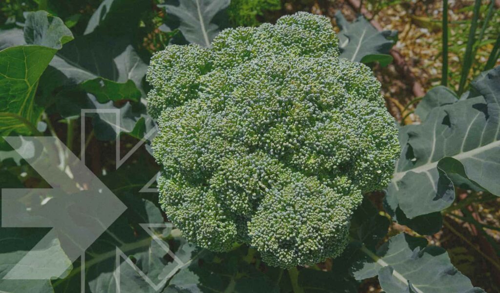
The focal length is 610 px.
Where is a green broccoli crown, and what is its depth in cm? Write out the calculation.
Location: (269, 138)
Endpoints: (165, 50), (351, 212)
Span in the image = sqrt((351 - 165)^2 + (212 - 50)^2) = 247 px
Real span: about 16.5 cm
Depth = focal length * real span / span in the image = 610 * 16.5 / 247 = 40.7 cm
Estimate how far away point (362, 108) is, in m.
0.417
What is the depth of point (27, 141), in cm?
51.6
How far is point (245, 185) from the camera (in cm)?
39.9
